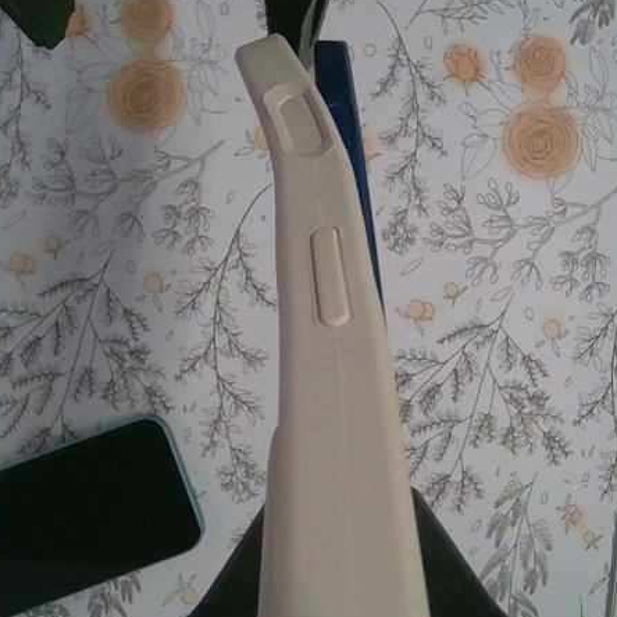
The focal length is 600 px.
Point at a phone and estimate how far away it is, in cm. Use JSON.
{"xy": [84, 513], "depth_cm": 29.4}
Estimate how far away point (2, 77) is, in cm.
30.4
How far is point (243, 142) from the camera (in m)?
0.305
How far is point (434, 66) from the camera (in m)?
0.307
